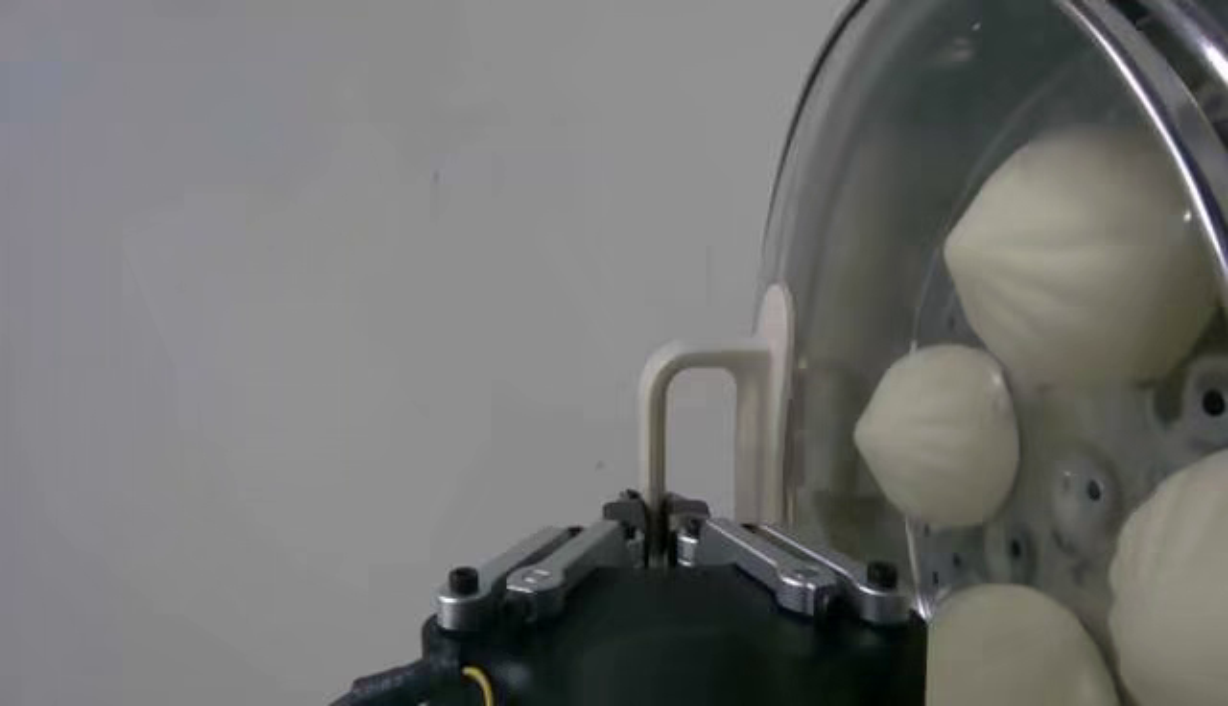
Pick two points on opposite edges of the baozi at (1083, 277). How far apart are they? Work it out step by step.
Actual size ~ 7.3 cm
Edge pixels: (1022, 149), (1135, 384)
Size in the image = sqrt((1135 - 1022)**2 + (384 - 149)**2) = 261 px
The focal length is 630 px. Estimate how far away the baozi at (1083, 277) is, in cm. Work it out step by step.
Depth = focal length * actual size / size in the image = 630 * 7.3 / 261 = 17.6 cm
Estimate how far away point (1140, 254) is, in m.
0.155
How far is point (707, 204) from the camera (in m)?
0.488
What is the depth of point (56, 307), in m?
0.515
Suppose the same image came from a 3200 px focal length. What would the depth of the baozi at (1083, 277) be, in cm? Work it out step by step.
Depth = focal length * actual size / size in the image = 3200 * 7.3 / 261 = 89.5 cm
